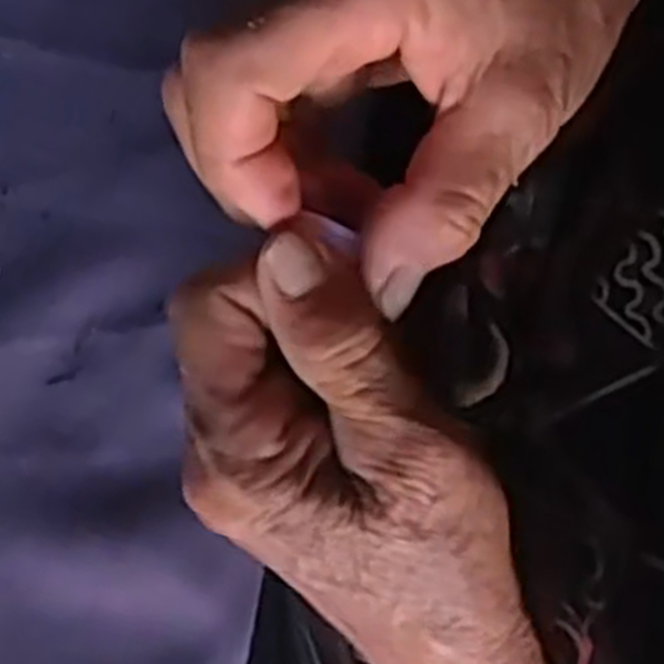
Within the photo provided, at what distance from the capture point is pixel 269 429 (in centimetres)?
23.2

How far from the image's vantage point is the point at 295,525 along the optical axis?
0.231 meters

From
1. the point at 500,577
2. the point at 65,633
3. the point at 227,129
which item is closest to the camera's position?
the point at 227,129

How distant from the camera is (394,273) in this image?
23.6 centimetres

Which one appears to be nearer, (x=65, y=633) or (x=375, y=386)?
(x=375, y=386)

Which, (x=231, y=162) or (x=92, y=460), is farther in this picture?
(x=92, y=460)

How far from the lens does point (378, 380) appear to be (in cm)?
22.7

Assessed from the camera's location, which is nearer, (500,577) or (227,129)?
(227,129)

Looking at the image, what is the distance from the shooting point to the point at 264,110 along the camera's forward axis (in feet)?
0.712

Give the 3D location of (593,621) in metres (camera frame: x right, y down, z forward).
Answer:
(0.060, 0.067, 0.263)

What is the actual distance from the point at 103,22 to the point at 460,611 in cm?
21.3

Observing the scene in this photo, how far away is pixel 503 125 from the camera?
0.768 ft

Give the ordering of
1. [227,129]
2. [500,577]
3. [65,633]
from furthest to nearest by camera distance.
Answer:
[65,633], [500,577], [227,129]

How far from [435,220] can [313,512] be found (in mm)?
66

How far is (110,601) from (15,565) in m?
0.030

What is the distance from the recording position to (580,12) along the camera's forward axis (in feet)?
0.788

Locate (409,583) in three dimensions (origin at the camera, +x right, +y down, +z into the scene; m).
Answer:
(0.016, 0.052, 0.234)

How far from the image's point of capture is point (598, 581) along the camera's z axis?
26.2 cm

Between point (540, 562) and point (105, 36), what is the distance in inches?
8.06

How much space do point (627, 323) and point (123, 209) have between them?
0.154 metres

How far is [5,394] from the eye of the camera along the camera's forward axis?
0.324 meters

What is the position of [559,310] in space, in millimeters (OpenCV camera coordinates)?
(58, -6, 283)

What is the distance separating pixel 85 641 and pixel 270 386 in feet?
0.405
